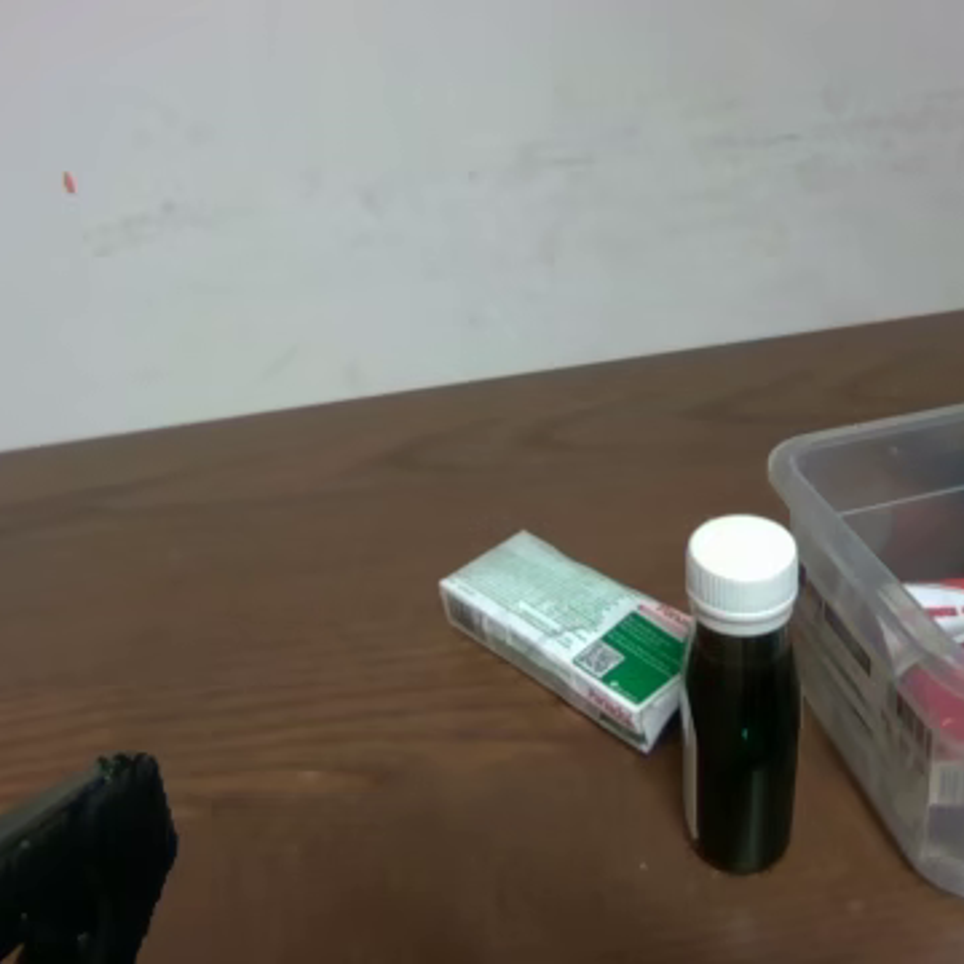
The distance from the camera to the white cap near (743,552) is 22.9 cm.
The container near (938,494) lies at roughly 33.0 cm from the camera.
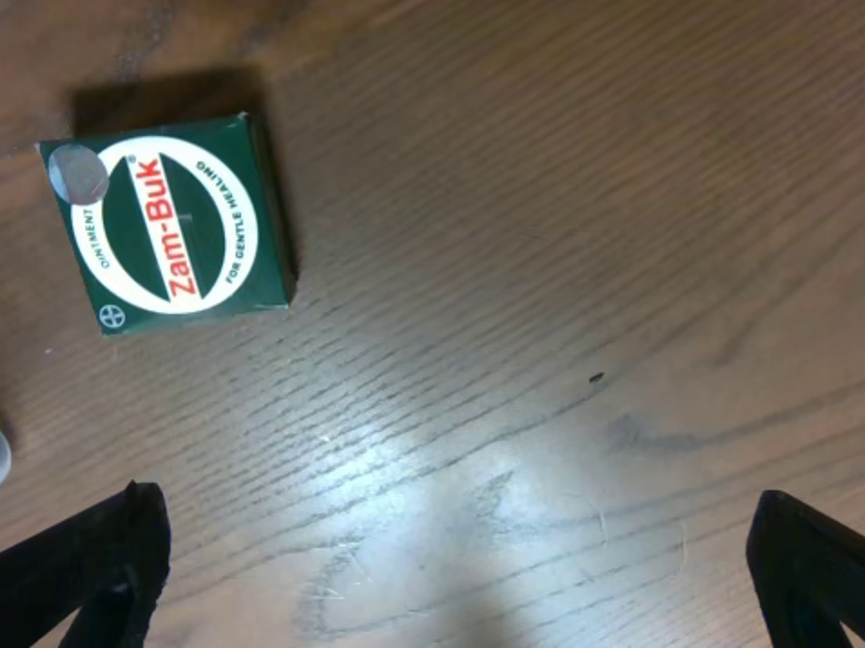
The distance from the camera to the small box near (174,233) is 18.2 cm.
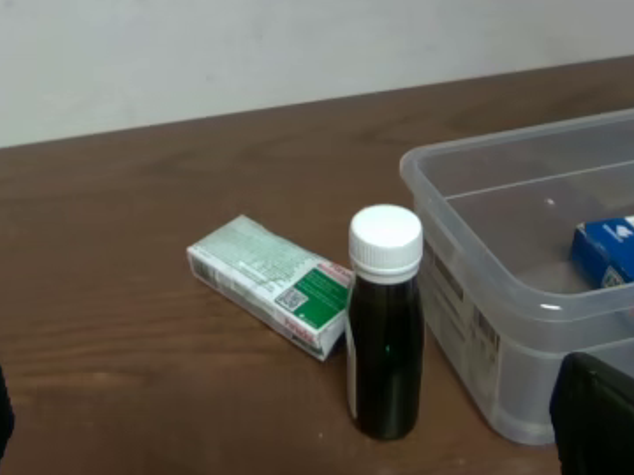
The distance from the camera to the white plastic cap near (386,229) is 22.9 cm.
